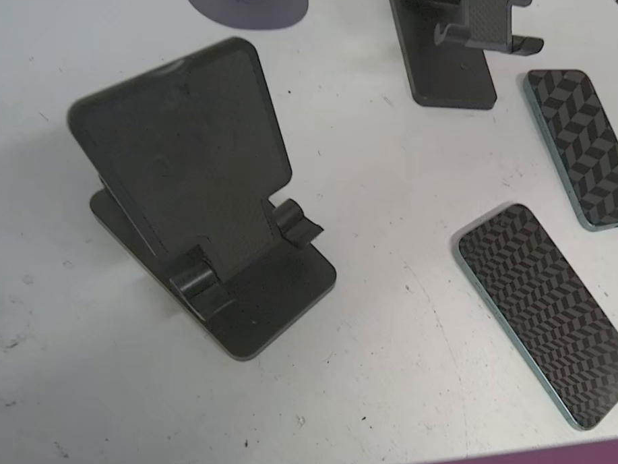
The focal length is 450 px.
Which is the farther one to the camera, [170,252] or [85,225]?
[85,225]

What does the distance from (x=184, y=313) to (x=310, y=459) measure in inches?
3.84

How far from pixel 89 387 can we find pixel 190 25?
228mm

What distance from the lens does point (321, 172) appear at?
0.318m

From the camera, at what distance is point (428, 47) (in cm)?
37.0

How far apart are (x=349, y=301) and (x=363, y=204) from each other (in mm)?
66

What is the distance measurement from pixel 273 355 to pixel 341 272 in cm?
6.0

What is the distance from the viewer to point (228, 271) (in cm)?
24.7

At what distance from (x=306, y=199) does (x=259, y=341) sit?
92mm

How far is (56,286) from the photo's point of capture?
10.96 inches

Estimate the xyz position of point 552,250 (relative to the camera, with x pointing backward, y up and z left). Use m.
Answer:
(-0.289, -0.011, -0.169)

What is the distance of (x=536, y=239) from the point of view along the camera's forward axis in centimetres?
29.2

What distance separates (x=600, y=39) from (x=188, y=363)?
1.495 feet

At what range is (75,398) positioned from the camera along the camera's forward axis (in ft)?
0.831

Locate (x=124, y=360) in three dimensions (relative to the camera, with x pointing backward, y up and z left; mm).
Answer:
(-261, -61, 84)

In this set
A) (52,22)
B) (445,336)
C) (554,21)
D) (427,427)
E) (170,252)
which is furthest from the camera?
(554,21)

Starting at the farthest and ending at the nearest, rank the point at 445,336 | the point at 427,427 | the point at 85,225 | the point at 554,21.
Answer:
the point at 554,21 > the point at 85,225 > the point at 445,336 > the point at 427,427

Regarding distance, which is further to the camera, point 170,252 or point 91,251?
point 91,251

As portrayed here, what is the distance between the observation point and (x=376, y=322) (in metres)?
0.271

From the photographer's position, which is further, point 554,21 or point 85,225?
point 554,21

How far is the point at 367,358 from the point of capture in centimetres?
26.1

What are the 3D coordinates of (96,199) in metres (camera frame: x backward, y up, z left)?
(-0.293, 0.013, 0.103)

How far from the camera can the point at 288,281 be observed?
0.274 metres
